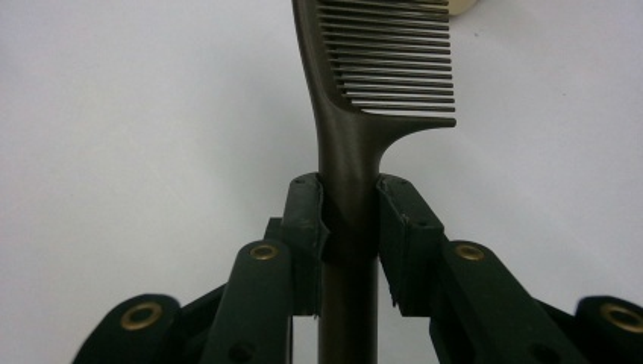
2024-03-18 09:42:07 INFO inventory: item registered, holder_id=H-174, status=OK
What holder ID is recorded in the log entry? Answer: H-174
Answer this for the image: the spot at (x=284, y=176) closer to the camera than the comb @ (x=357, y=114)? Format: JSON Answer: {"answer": false}
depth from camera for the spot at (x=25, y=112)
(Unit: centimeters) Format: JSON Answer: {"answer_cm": 18.9}
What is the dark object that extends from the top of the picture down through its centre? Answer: A comb
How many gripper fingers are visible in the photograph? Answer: There are two gripper fingers.
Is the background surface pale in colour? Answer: Yes, it is pale.
